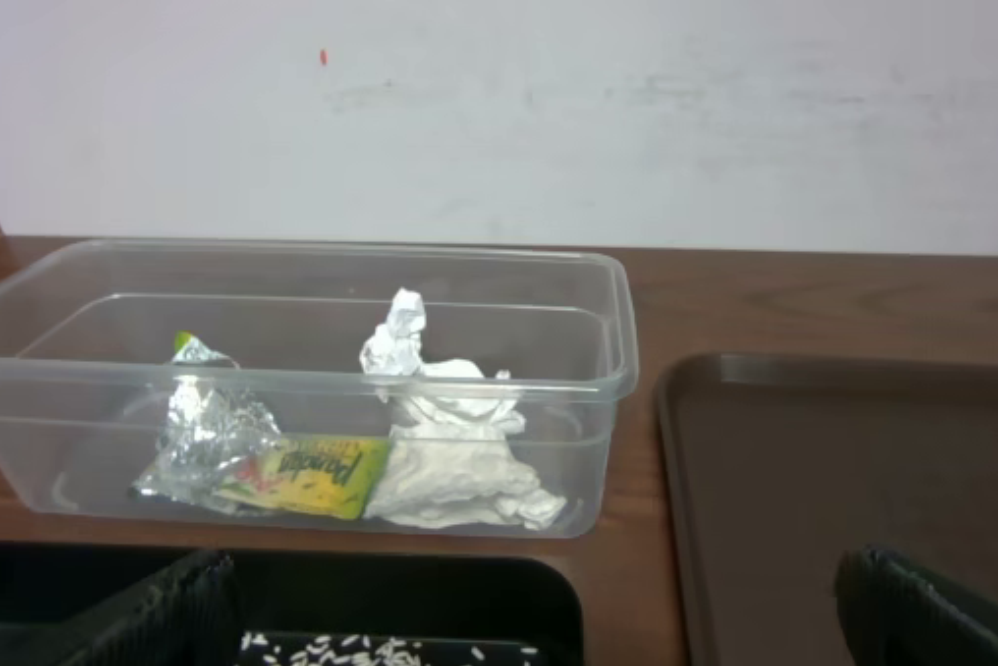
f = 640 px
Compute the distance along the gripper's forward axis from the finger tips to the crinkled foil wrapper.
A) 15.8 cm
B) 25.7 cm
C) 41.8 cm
A

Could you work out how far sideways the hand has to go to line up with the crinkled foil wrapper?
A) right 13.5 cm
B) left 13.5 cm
B

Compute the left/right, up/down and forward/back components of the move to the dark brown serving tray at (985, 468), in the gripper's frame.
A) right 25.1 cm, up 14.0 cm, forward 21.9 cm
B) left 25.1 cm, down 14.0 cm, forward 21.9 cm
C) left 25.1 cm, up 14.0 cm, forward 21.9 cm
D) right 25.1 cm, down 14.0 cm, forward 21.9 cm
D

